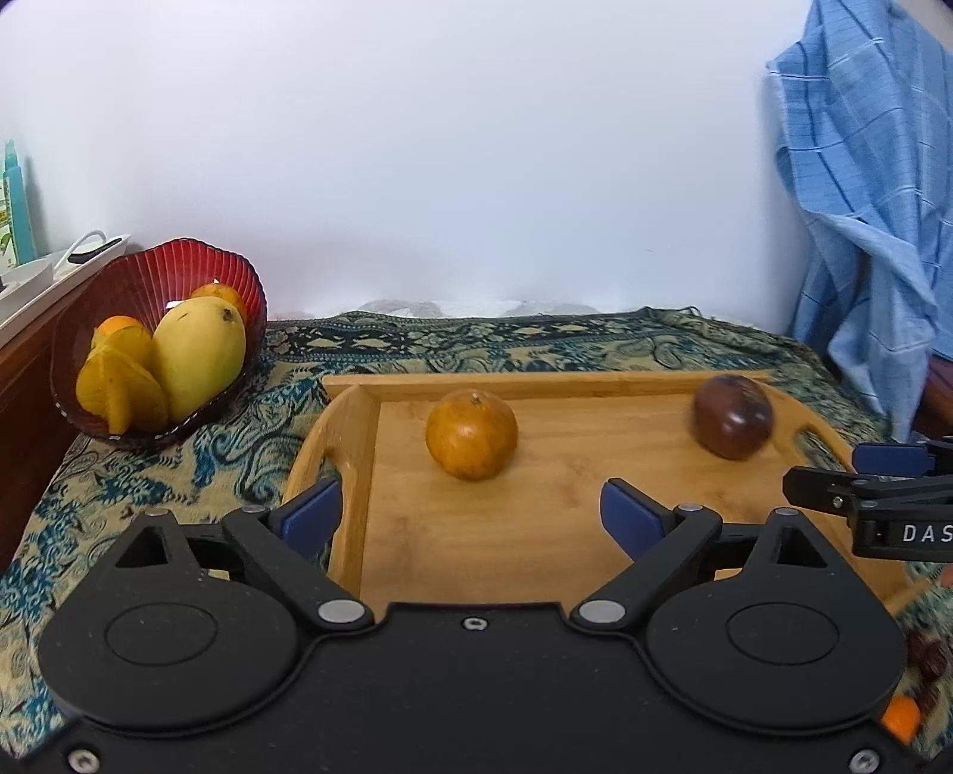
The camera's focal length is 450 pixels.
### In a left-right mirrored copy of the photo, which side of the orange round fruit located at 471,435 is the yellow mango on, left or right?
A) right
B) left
A

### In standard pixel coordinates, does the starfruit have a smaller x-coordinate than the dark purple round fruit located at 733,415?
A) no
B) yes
B

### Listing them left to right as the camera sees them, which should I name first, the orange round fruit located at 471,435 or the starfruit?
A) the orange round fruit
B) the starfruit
B

